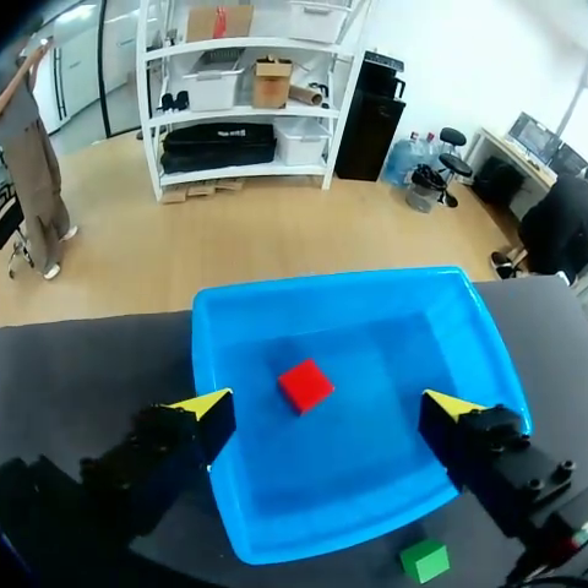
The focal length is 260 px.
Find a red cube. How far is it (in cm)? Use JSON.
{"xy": [304, 384], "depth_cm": 17.1}
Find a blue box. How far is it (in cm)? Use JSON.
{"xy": [462, 368], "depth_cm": 21.5}
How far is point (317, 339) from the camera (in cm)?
21.9
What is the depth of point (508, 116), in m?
1.50
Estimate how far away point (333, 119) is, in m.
1.26
